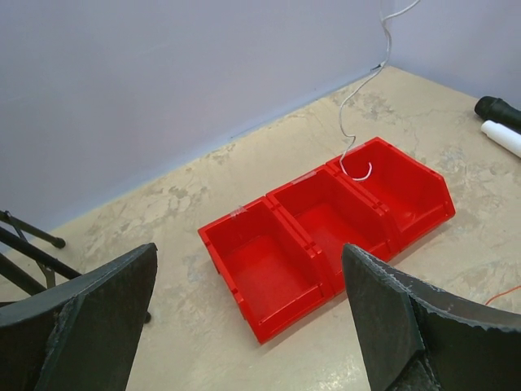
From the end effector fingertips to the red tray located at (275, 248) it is 0.39 metres.
